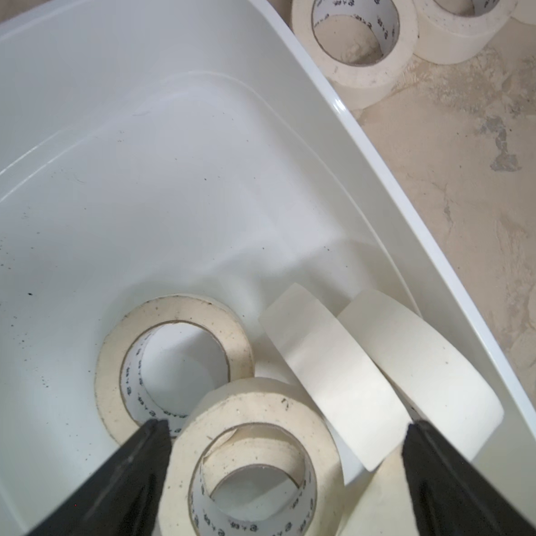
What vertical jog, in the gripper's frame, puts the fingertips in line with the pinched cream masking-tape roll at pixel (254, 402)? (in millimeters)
down 67
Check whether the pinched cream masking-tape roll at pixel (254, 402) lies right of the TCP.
no
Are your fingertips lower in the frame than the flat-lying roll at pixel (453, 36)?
yes
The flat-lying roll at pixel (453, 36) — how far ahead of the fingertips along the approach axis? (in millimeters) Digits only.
268
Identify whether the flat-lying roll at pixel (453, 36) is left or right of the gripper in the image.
right
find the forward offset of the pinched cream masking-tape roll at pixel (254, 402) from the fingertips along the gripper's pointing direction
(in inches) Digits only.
2.7
